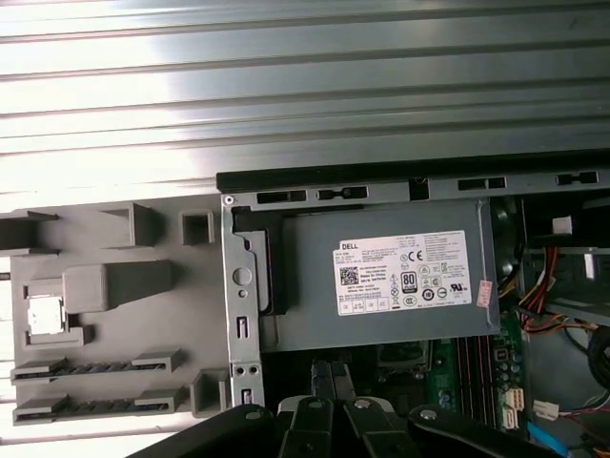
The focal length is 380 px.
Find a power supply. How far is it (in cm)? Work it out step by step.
Location: (381, 286)
Opposite edges: (225, 275), (493, 254)
Apparent span = √((493 - 225)² + (275 - 254)²) = 269 px
Physical span ≈ 15.3 cm
Depth = focal length × physical span / apparent span = 380 × 15.3 / 269 = 21.6 cm
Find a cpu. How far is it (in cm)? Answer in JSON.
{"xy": [45, 316], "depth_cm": 35.0}
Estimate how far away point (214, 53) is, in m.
0.382
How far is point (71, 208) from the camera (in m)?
0.368
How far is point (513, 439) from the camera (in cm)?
8.8
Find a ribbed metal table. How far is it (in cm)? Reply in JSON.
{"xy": [285, 94], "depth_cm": 38.1}
